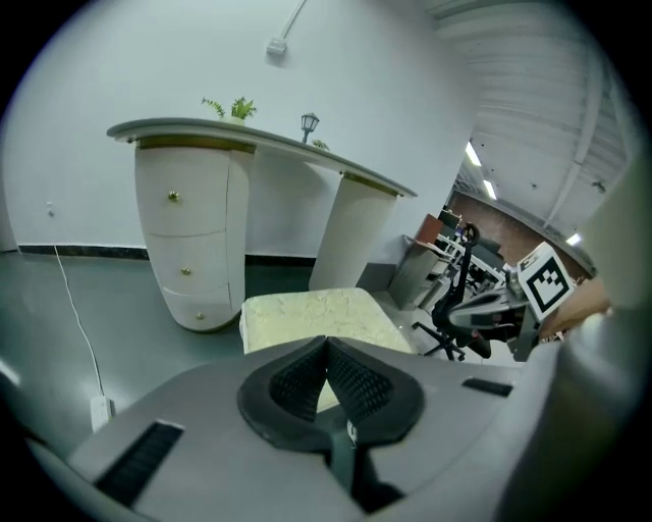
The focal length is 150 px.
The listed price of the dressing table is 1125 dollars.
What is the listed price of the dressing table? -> The listed price of the dressing table is 1125 dollars.
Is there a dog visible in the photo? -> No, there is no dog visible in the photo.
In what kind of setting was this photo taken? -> The photo was taken indoors, in a large room with pale walls and a smooth grey-green floor.
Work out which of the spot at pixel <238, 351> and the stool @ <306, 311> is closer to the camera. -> stool @ <306, 311>
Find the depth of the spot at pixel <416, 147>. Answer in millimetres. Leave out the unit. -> 983
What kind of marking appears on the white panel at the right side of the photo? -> The panel bears a black-and-white, blocky square marker pattern.
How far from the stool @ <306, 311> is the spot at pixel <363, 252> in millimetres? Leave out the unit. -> 502
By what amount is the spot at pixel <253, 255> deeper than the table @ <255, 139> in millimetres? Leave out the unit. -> 754
